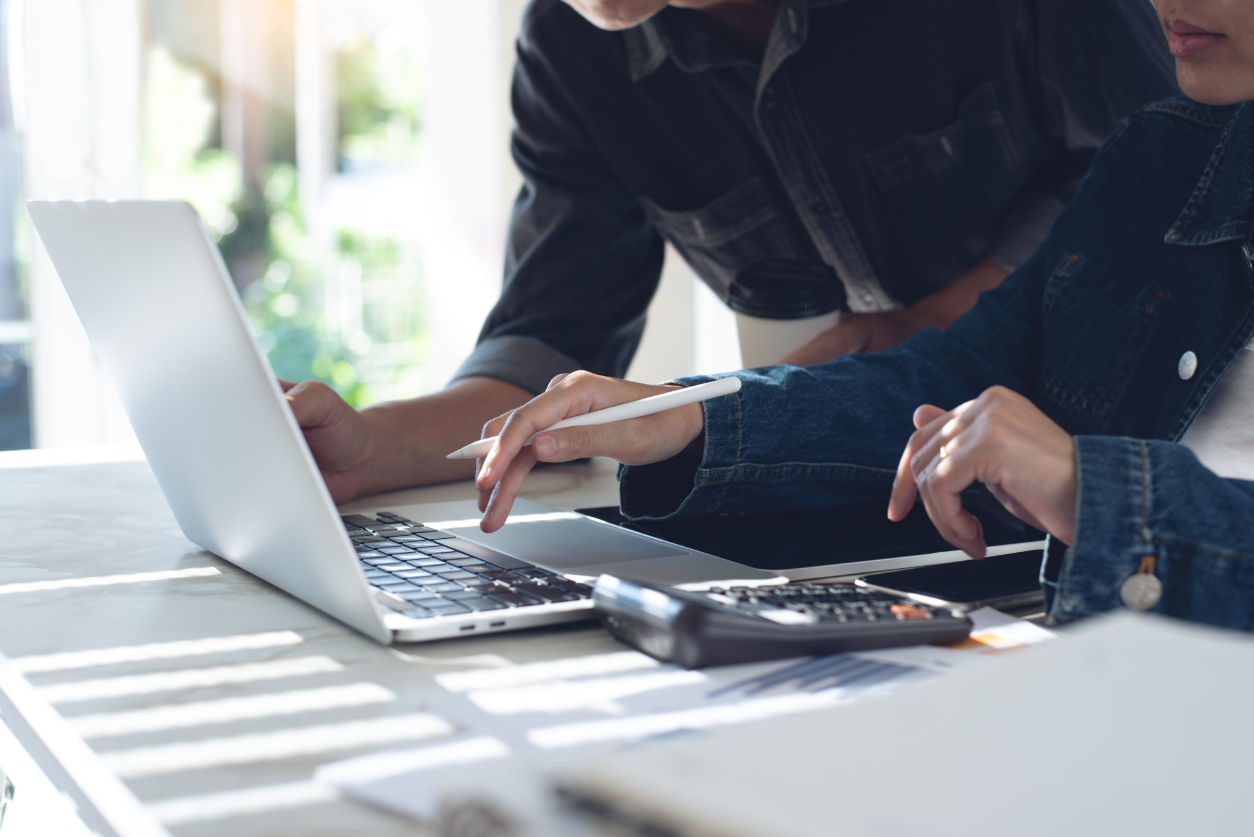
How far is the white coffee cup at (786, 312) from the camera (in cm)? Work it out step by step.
Edges: (728, 305), (845, 305)
Physical size ≈ 11.7 cm
Apparent size = 845 − 728 = 117 px
Focal length ≈ 1120 px
Distance = focal length × physical size / apparent size = 1120 × 11.7 / 117 = 112.0 cm
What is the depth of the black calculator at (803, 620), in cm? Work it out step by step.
Edges: (601, 618), (971, 632)
Physical size ≈ 18.2 cm
Apparent size = √((971 − 601)² + (632 − 618)²) = 370 px
Distance = focal length × physical size / apparent size = 1120 × 18.2 / 370 = 55.1 cm
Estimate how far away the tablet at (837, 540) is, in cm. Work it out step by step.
Edges: (576, 511), (1042, 546)
Physical size ≈ 36.4 cm
Apparent size = √((1042 − 576)² + (546 − 511)²) = 467 px
Distance = focal length × physical size / apparent size = 1120 × 36.4 / 467 = 87.3 cm
